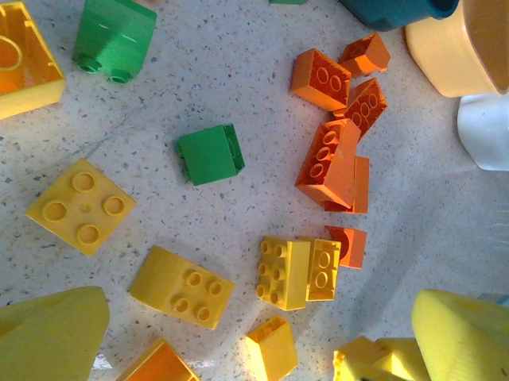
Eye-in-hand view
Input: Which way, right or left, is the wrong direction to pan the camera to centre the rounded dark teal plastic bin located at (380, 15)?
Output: left
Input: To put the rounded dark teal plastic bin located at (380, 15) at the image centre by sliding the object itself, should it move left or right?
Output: left
